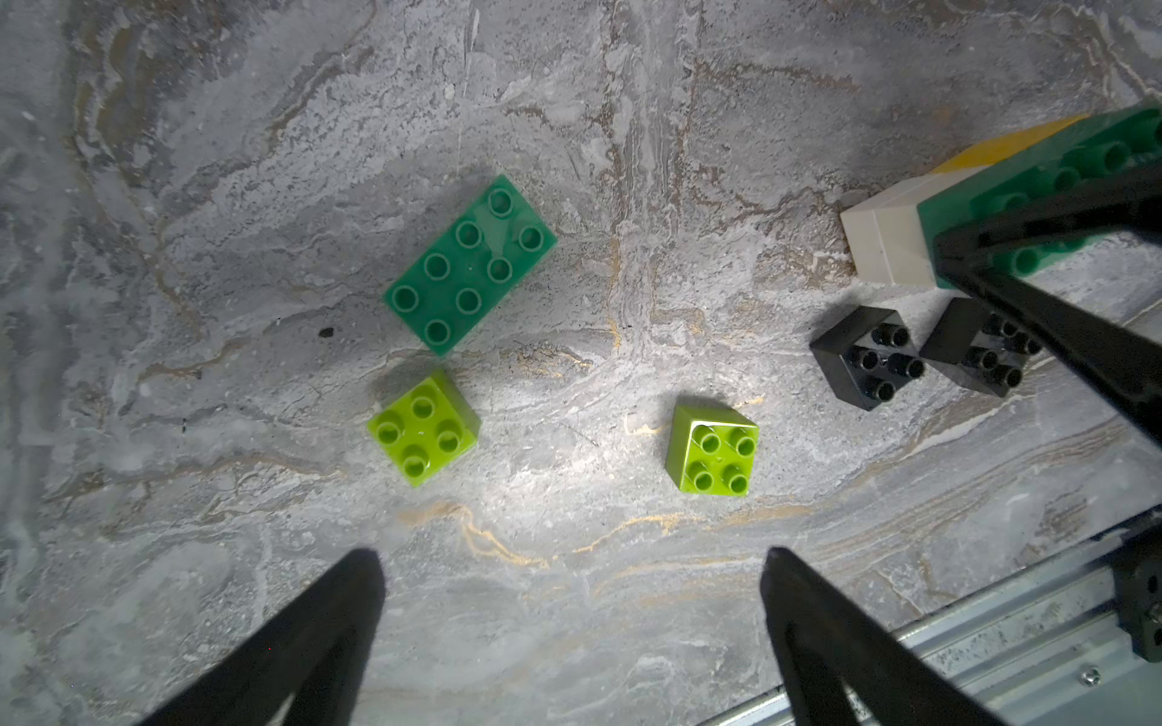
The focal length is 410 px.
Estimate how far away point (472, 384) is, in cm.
18.1
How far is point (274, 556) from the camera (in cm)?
18.2
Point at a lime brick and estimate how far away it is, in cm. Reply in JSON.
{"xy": [425, 429], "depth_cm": 16.1}
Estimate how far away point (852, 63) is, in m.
0.175
